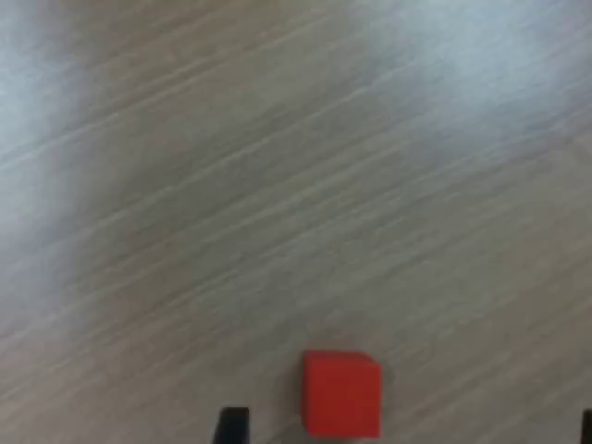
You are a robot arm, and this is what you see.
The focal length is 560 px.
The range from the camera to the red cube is twenty centimetres.
